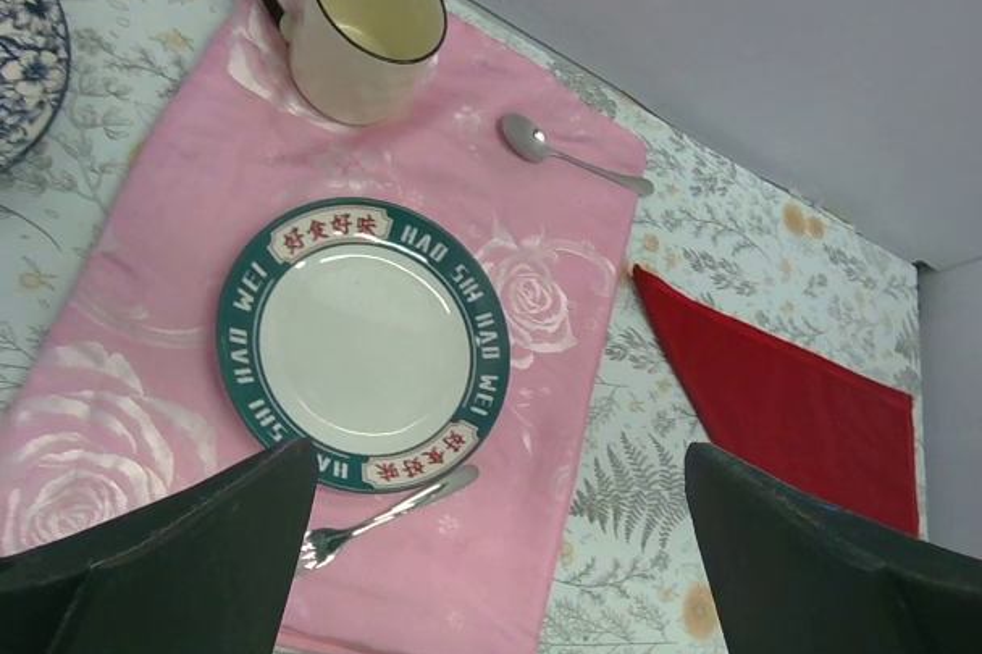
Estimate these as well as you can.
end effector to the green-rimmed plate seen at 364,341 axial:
21.3 cm
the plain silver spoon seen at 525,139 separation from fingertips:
43.2 cm
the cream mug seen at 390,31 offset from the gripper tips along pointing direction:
37.7 cm
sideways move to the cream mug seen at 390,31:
7.9 cm to the left
